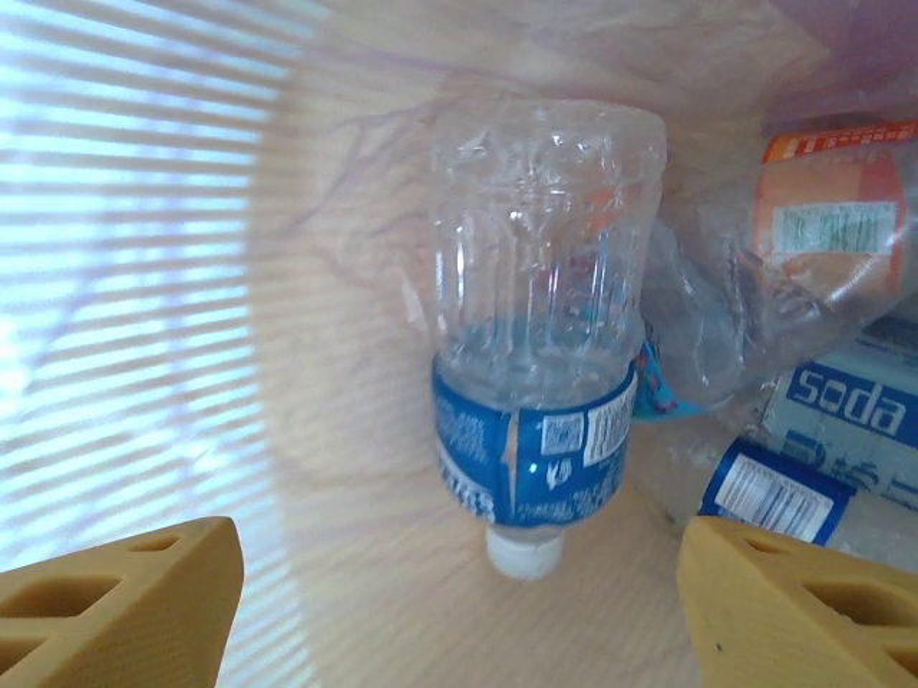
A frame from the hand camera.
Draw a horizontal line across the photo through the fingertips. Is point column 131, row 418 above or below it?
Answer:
above
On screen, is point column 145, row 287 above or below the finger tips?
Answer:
above
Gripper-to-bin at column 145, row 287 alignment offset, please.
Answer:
left: 0.066 m and up: 0.030 m
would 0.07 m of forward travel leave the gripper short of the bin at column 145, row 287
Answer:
no
